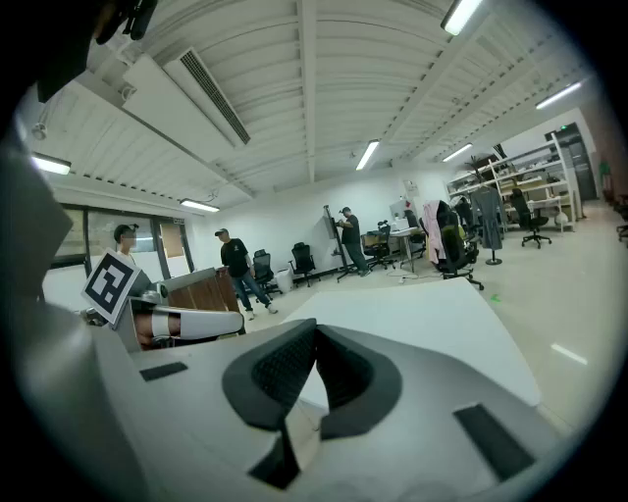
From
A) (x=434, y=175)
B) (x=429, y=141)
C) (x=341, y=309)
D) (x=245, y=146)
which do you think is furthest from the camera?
(x=434, y=175)

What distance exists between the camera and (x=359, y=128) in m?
2.242

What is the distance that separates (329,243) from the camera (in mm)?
4134

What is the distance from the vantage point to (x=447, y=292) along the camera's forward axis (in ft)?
1.481

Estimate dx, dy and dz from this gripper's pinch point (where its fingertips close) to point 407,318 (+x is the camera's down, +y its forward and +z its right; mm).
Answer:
(185, 324, 322)

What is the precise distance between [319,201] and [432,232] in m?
3.172

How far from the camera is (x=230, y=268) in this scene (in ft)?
8.013

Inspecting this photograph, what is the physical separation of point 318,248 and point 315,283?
103.7 centimetres

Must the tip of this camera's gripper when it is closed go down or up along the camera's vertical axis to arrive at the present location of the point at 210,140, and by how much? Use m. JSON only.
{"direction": "up", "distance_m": 1.377}

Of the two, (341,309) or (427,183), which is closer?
(341,309)

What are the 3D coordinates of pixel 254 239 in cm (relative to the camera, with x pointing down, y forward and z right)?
(-26.2, 412.8, -177.7)

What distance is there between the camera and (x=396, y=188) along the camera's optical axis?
390.7 cm

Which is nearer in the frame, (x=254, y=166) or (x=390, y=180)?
(x=254, y=166)

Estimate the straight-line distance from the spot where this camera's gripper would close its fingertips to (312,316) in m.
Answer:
0.593

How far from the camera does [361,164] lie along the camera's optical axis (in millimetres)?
3032

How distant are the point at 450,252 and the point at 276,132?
2.892 metres

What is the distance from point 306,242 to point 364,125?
10.117 feet

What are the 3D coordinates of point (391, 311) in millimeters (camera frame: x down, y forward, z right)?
(239, 503, 287)

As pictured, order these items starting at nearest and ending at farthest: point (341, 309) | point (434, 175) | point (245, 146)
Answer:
point (341, 309) → point (245, 146) → point (434, 175)

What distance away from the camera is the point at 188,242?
350.4cm

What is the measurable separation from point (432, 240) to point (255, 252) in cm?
371.4

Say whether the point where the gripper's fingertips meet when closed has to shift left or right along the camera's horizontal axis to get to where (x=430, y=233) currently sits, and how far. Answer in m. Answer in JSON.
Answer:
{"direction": "right", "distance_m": 1.248}

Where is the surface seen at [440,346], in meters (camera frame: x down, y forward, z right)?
(0.251, 0.268, 0.318)

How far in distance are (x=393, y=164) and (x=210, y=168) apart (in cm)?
469.6

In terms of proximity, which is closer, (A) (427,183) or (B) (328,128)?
(B) (328,128)

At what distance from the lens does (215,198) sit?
11.272ft

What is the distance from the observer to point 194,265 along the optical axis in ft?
11.567
